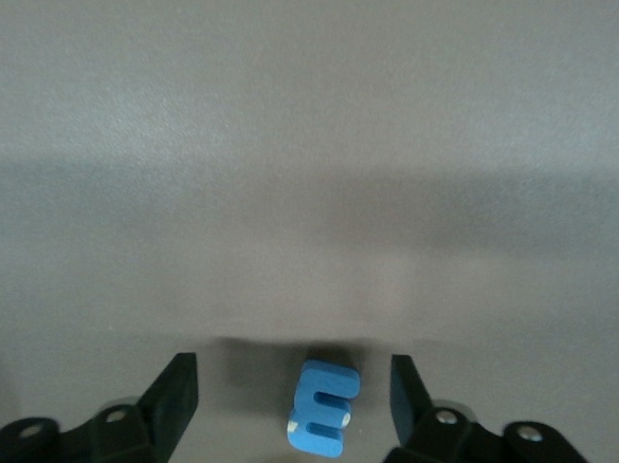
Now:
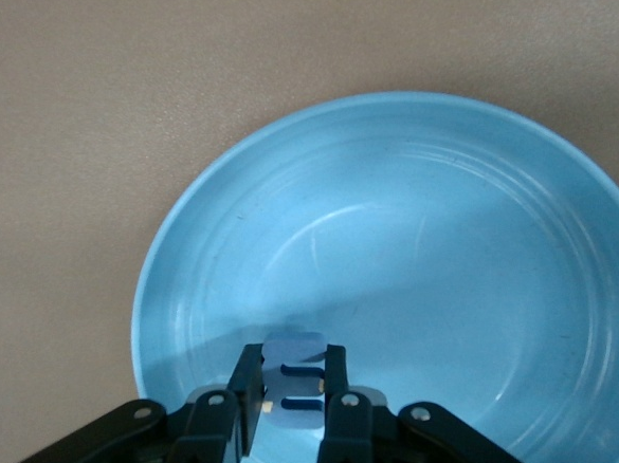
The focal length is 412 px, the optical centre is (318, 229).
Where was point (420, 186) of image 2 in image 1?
out of view
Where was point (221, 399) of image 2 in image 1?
on the gripper
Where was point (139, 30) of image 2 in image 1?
out of view
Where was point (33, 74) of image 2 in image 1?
out of view
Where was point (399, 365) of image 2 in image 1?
out of view
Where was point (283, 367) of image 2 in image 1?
moved
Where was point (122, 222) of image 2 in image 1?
out of view
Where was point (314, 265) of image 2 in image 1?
out of view
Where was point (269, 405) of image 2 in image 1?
moved
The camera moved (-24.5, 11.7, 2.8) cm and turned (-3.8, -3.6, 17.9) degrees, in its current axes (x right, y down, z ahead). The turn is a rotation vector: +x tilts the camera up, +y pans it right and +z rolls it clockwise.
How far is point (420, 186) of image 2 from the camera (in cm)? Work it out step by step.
In image 1: out of view, so can't triangulate
Depth ≈ 16.0 cm
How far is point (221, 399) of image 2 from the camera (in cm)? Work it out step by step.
In image 1: it moves with the camera, so can't triangulate
Depth ≈ 11.8 cm
